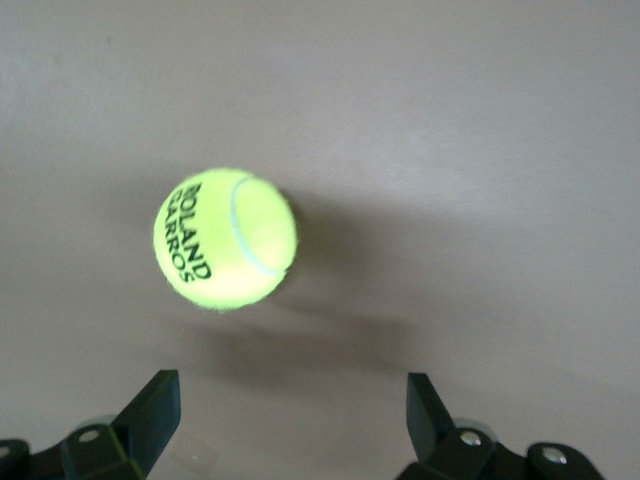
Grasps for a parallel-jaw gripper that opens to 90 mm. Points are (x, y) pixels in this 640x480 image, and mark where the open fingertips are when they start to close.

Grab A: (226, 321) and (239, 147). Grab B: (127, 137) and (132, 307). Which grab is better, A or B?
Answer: A

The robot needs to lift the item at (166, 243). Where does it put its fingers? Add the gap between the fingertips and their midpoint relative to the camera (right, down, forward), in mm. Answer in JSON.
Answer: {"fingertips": [[205, 151], [259, 321]], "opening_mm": 86, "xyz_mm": [-43, -2, 187]}

